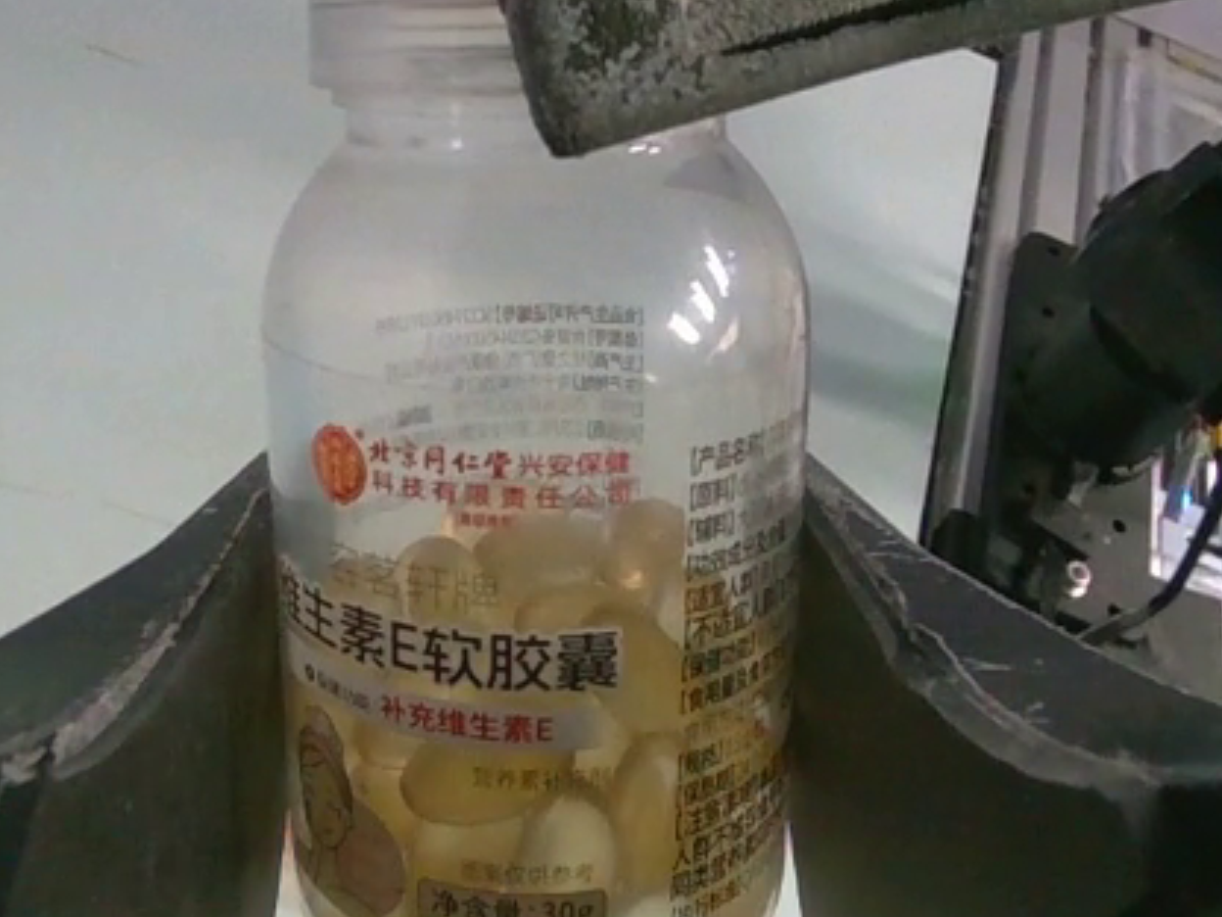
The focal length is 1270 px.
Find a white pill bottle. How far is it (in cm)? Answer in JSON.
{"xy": [536, 313], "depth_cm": 9.9}
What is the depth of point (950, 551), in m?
0.49
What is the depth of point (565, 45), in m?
0.09
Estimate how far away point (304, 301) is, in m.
0.10
